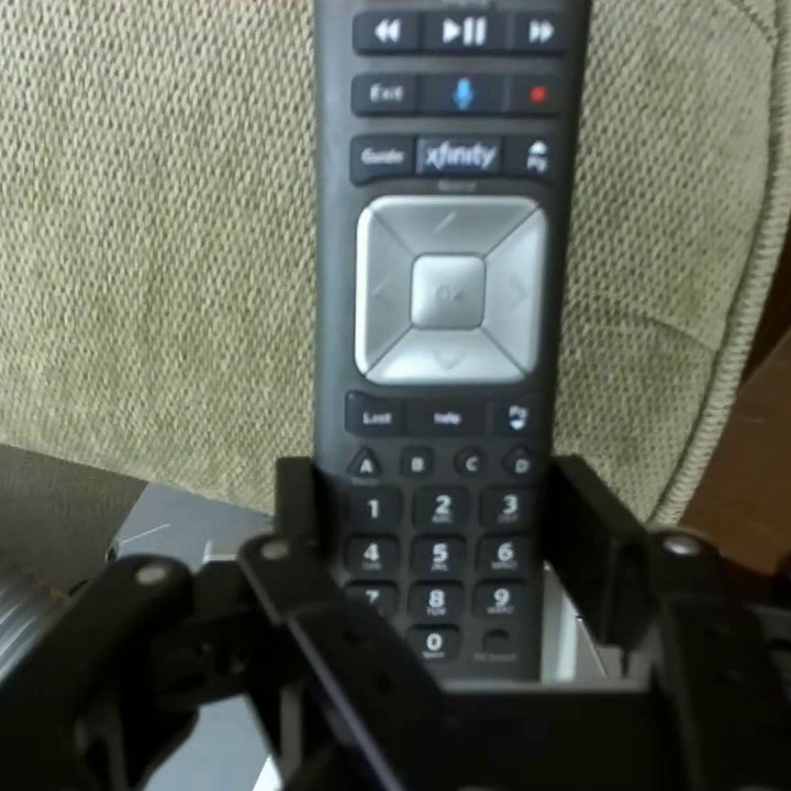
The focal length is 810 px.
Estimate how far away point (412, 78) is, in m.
0.142
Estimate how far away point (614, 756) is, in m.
0.085
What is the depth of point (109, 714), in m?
0.094
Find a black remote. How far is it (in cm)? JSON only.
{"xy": [446, 296], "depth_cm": 15.2}
